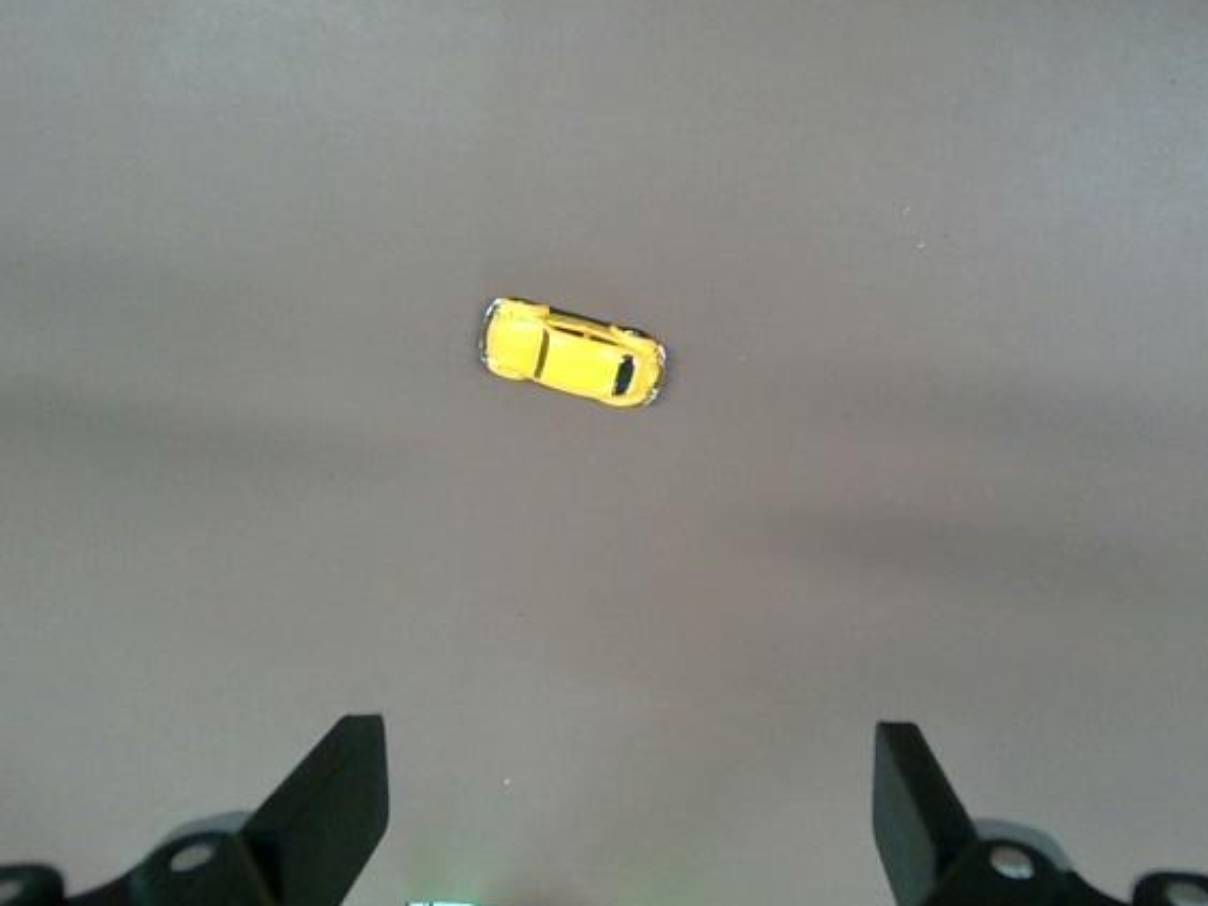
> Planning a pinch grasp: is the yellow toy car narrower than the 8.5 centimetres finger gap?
yes
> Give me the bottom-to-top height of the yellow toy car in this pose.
It stands 3.4 centimetres high.
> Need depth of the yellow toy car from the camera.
About 48.7 centimetres from the camera.
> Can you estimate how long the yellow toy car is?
Best guess, 11.1 centimetres.
